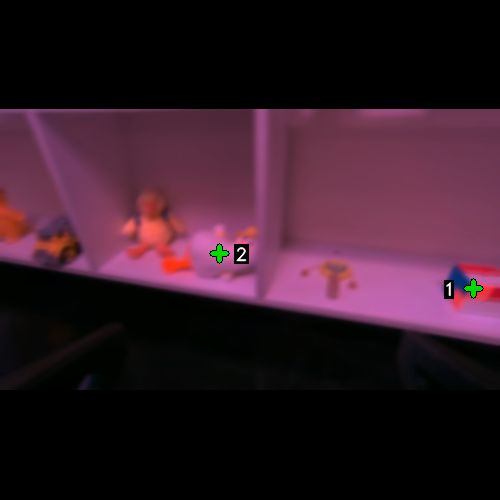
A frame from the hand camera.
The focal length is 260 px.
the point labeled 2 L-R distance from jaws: Left by 5.1 cm
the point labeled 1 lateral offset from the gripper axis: Right by 29.1 cm
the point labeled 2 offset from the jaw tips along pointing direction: 28.3 cm
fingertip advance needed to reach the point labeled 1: 20.4 cm
